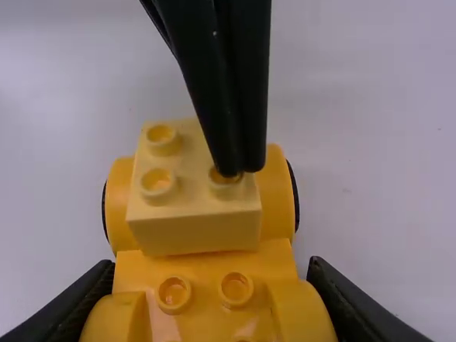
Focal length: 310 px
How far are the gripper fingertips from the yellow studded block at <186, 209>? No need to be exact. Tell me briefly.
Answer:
Right now, the yellow studded block at <186, 209> is 3cm from the gripper tips.
